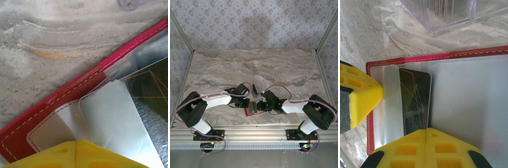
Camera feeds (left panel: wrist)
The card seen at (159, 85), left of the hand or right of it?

Right.

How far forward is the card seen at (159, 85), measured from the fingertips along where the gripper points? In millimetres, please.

14 mm from the fingertips.

